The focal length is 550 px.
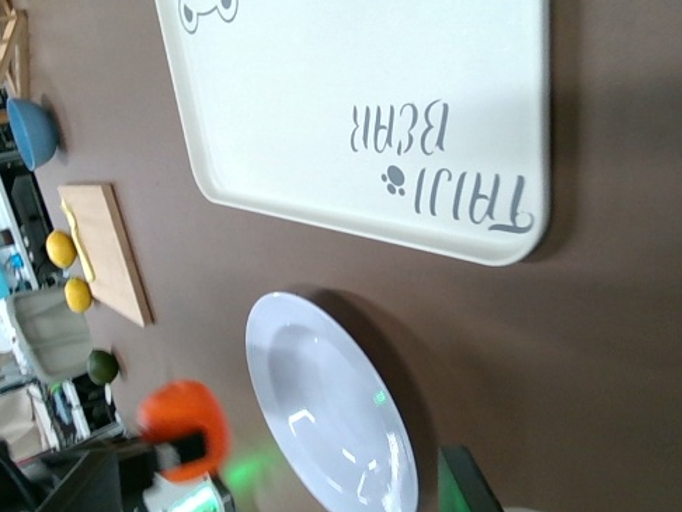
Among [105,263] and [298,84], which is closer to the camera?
[298,84]

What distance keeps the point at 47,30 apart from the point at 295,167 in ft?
2.165

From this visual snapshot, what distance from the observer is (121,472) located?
15.96 inches

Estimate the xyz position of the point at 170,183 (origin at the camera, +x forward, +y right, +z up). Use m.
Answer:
(0.634, -0.202, 0.086)

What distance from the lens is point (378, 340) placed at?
0.414m

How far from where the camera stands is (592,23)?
8.95 inches

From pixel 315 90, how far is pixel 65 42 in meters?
0.600

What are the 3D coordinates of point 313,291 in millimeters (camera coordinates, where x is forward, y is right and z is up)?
(463, -24, -30)

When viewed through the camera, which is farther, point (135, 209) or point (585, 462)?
point (135, 209)

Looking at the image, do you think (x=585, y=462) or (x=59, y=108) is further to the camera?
(x=59, y=108)

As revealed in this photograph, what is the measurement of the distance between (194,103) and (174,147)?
9.5 cm

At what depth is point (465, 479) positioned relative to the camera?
0.129 metres

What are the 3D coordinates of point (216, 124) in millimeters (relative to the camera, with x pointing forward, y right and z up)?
(494, -114, 121)

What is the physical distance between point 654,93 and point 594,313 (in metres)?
0.105

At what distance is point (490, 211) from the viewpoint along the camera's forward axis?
0.965ft

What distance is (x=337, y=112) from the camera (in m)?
0.363

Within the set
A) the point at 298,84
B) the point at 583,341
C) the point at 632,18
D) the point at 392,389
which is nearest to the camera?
the point at 632,18

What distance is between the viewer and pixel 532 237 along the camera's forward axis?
27.6 cm

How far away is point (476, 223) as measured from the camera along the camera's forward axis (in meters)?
0.304

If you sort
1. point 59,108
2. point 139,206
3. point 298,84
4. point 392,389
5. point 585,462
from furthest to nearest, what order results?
point 59,108, point 139,206, point 392,389, point 298,84, point 585,462

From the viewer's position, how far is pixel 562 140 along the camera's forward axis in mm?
254

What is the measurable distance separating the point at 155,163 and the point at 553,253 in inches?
20.36

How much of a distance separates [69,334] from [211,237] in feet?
5.908
